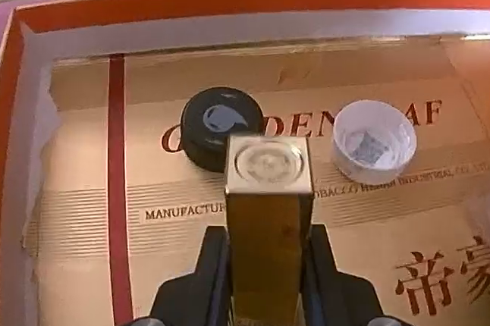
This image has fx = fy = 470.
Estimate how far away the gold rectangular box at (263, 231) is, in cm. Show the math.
Physical size ≈ 1.7 cm
Opposite edges: (227, 231), (308, 231)
Apparent size = 308 - 227 = 81 px
Distance = focal length × physical size / apparent size = 470 × 1.7 / 81 = 9.9 cm
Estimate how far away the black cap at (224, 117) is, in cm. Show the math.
Physical size ≈ 3.0 cm
Opposite edges: (187, 155), (247, 94)
Apparent size = √((247 - 187)² + (155 - 94)²) = 86 px
Distance = focal length × physical size / apparent size = 470 × 3.0 / 86 = 16.4 cm
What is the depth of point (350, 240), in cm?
14.9
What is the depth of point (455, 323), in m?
0.135
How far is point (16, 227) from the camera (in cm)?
13.4
